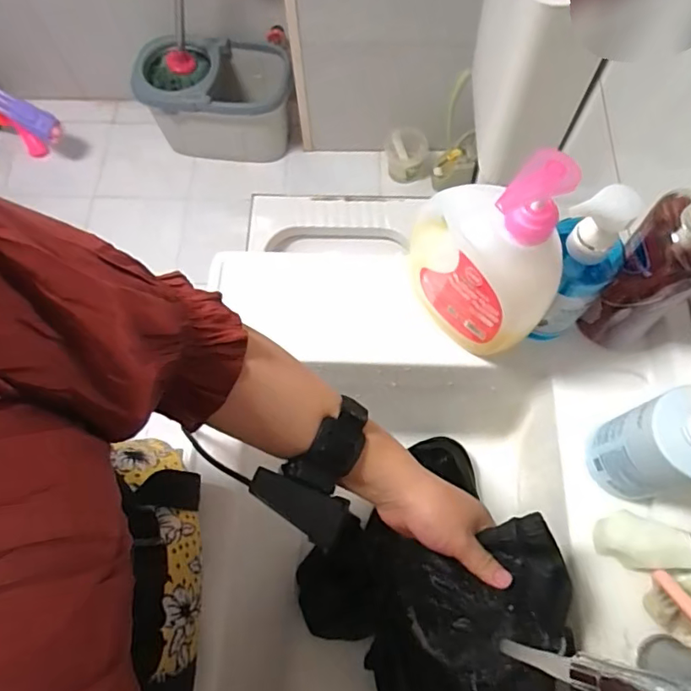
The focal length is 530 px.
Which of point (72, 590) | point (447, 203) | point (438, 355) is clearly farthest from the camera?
point (438, 355)

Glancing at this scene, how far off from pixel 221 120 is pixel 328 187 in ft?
1.24

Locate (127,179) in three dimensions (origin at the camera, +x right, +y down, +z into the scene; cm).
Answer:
(-66.7, -50.9, 161.6)

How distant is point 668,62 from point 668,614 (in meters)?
0.66

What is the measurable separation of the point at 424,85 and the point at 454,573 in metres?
1.36

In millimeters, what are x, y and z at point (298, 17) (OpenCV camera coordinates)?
(-127, -887, 1424)

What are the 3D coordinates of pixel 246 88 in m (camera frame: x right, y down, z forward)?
(-0.308, -0.798, 1.634)

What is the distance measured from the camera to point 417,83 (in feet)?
4.73

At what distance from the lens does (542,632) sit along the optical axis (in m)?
0.40

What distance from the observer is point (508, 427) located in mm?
622

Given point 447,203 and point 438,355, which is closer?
point 447,203

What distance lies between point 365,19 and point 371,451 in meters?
1.34

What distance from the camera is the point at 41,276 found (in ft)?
0.75

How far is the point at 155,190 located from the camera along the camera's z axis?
1631mm

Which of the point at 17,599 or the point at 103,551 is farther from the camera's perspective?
the point at 103,551

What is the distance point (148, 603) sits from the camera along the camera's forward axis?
0.37 metres

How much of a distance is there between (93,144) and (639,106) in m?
1.56

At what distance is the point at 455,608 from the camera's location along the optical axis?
409 millimetres

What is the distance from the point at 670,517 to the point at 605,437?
0.09m

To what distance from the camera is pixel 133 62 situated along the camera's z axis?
161.9 centimetres

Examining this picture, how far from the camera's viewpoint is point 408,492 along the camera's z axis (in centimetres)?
39.3

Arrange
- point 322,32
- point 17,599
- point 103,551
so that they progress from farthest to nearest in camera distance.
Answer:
point 322,32, point 103,551, point 17,599

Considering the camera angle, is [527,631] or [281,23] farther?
[281,23]
